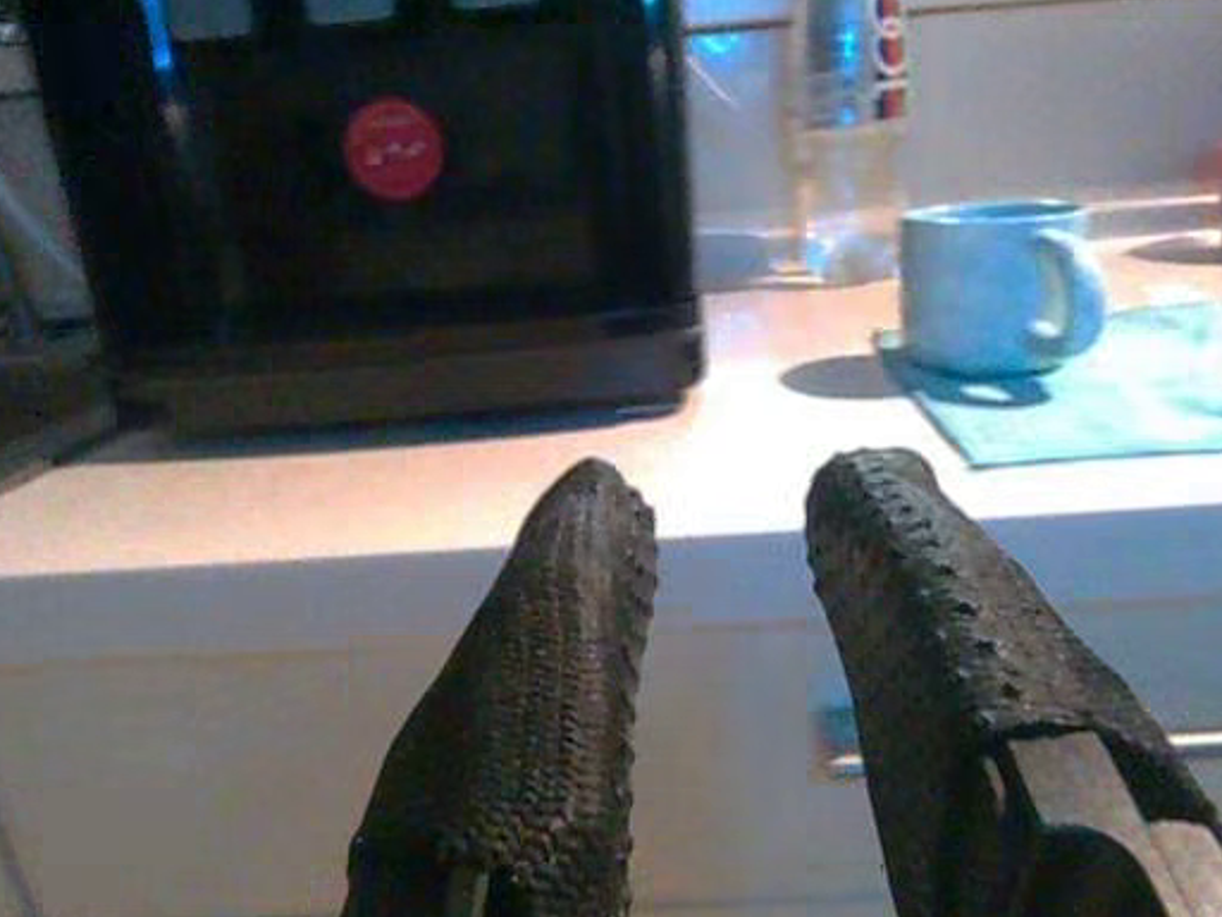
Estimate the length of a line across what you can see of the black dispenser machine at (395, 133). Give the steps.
Real size: about 27.3 cm
Endpoints: (58, 154), (682, 117)
Apparent size = sqrt((682 - 58)^2 + (154 - 117)^2) = 625 px
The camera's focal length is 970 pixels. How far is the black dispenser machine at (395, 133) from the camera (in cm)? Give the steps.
Depth = focal length * real size / apparent size = 970 * 27.3 / 625 = 42.4 cm
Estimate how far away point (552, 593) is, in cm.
7.8
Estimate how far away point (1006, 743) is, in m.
0.06
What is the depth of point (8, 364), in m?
0.71
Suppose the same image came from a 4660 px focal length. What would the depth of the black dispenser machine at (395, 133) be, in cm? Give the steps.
Depth = focal length * real size / apparent size = 4660 * 27.3 / 625 = 203.5 cm
